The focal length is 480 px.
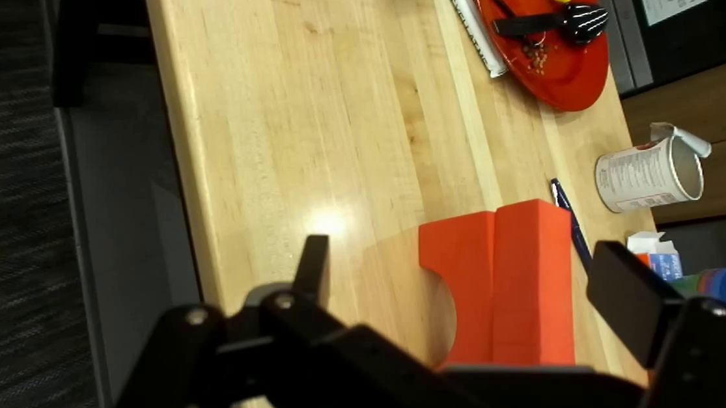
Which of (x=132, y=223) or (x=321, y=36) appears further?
(x=132, y=223)

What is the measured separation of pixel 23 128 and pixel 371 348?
4.468ft

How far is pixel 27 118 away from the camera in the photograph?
1.17 metres

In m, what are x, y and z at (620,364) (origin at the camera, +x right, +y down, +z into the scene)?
(0.288, 0.179, 0.527)

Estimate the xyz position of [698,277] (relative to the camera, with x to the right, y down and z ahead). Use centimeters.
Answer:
(37.9, 8.3, 52.9)

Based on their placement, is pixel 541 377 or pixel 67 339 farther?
pixel 67 339

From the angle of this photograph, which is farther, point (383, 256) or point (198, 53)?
point (383, 256)

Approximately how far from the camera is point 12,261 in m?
1.09

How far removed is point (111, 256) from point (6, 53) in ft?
1.82

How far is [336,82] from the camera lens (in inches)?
15.55

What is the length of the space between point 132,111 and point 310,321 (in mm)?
1364

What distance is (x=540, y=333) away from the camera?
293mm

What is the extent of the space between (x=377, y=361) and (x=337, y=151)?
0.30m

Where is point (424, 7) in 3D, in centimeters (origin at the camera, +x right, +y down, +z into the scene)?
(6.1, -19.7, 47.6)

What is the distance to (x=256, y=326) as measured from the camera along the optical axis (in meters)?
0.11

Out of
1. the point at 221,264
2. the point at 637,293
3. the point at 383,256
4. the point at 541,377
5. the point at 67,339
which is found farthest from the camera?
the point at 67,339

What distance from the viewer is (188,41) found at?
333 mm

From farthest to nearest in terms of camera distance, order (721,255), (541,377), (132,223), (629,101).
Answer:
(629,101)
(721,255)
(132,223)
(541,377)

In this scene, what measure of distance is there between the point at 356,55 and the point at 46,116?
1.10 meters

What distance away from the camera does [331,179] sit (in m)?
0.37

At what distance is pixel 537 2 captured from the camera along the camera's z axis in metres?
0.60

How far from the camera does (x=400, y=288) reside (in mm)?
385

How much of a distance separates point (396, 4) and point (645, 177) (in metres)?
0.34
